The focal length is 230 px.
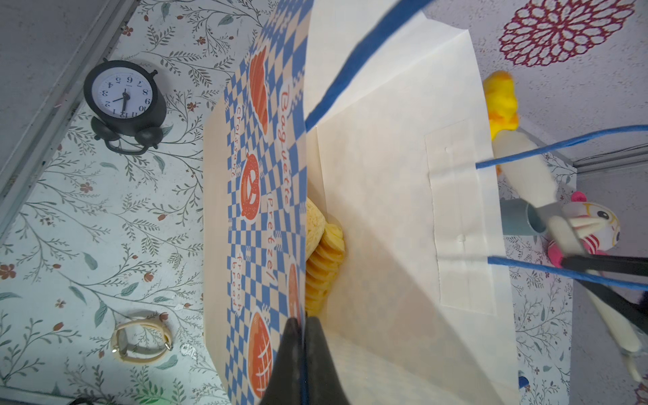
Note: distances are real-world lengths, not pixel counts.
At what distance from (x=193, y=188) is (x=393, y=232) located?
11.51 inches

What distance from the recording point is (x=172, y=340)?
320 millimetres

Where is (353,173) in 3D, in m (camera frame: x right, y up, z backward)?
(0.063, 0.033, -0.295)

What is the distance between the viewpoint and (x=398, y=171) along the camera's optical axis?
0.239 metres

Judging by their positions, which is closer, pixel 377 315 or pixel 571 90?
pixel 377 315

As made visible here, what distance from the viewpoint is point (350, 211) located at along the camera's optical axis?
0.990ft

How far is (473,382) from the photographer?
6.49 inches

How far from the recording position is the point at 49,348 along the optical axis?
0.281m

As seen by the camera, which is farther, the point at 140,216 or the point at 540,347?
the point at 540,347

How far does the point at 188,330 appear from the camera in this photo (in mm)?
326

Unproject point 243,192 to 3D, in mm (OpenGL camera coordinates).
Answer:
(-45, 6, -167)

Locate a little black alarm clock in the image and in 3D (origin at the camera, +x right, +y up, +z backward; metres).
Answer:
(124,100), at (-0.247, 0.131, -0.312)

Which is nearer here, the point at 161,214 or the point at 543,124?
the point at 161,214

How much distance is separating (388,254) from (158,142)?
354mm

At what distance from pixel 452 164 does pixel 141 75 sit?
40.0 cm

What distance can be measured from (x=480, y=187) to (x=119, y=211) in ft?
1.395

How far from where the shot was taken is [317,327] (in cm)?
8.6

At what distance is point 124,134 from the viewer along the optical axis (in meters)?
0.328
